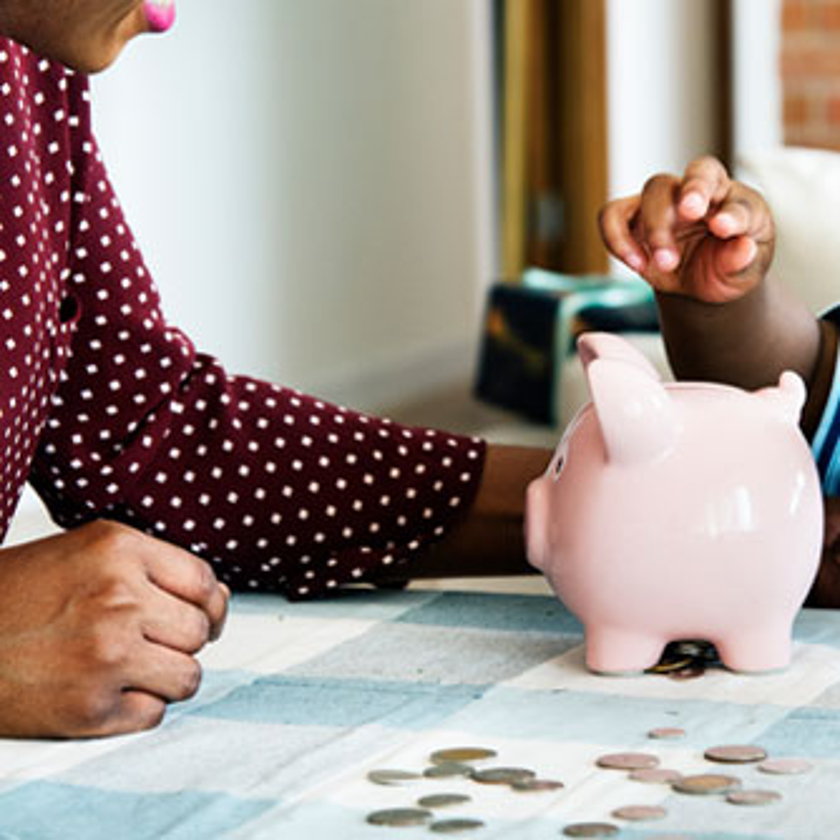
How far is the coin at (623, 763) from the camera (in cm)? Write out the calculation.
Edges: (595, 761), (660, 763)
Actual size ≈ 2.5 cm
Size in pixels = √((660 − 595)² + (763 − 761)²) = 65 px
Focal length ≈ 2110 px
Distance = focal length × actual size / size in pixels = 2110 × 2.5 / 65 = 81.2 cm
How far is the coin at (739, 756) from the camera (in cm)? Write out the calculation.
Edges: (703, 754), (767, 754)
Actual size ≈ 2.4 cm
Size in pixels = 767 − 703 = 64 px
Distance = focal length × actual size / size in pixels = 2110 × 2.4 / 64 = 79.1 cm
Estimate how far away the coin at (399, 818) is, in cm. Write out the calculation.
Edges: (366, 818), (432, 816)
Actual size ≈ 2.4 cm
Size in pixels = √((432 − 366)² + (818 − 816)²) = 66 px
Distance = focal length × actual size / size in pixels = 2110 × 2.4 / 66 = 76.7 cm
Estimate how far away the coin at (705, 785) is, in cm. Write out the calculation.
Edges: (671, 784), (740, 784)
Actual size ≈ 2.5 cm
Size in pixels = 740 − 671 = 69 px
Distance = focal length × actual size / size in pixels = 2110 × 2.5 / 69 = 76.4 cm
